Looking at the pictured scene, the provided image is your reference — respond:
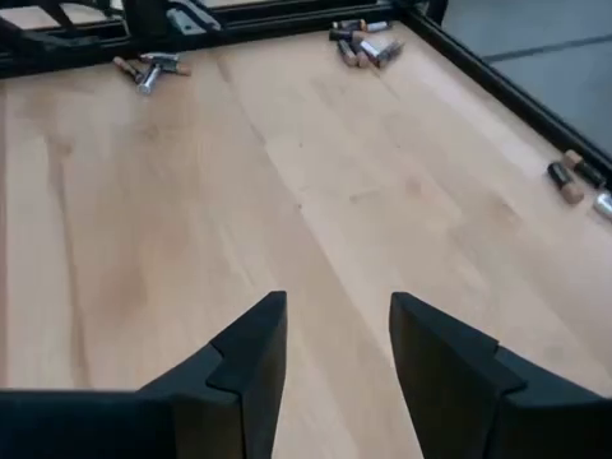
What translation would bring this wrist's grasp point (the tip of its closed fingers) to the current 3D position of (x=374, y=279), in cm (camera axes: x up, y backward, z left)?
(-2.1, -21.8, -4.5)

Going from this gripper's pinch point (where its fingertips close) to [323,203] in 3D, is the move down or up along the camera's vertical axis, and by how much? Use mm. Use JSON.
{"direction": "up", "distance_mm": 43}

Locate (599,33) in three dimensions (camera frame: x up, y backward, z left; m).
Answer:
(1.279, -2.690, -1.918)

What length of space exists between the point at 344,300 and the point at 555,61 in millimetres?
2721

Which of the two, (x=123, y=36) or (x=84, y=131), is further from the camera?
(x=123, y=36)

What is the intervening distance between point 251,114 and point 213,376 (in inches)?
16.71

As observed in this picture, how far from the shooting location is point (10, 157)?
0.39 meters

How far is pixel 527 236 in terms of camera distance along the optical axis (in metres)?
0.37

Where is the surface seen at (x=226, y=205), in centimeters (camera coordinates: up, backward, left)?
(2.1, -36.7, 7.1)

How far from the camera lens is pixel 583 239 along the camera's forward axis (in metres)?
0.37

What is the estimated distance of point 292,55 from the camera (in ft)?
1.79

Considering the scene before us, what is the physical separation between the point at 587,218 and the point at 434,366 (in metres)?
0.40

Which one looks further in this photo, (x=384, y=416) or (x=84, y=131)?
(x=84, y=131)

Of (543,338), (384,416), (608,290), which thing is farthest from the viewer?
(608,290)

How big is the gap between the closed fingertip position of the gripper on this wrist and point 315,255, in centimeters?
23.0

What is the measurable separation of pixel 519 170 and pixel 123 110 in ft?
1.40

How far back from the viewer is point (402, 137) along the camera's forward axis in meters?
0.45

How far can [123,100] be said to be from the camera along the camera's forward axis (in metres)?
0.46

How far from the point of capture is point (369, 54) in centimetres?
53.9

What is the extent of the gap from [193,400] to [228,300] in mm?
274

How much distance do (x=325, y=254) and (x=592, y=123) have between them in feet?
7.34

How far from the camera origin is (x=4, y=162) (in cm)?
38.2

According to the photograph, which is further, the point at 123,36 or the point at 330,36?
the point at 330,36

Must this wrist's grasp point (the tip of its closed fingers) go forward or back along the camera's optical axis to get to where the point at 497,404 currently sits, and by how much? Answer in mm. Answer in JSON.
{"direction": "back", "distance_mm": 51}

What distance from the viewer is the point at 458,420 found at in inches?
2.71

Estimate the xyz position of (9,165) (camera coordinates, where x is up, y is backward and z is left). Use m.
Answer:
(0.061, -0.380, 0.279)

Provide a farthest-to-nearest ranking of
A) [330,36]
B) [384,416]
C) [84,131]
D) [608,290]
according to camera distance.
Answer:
[330,36] > [84,131] > [608,290] > [384,416]
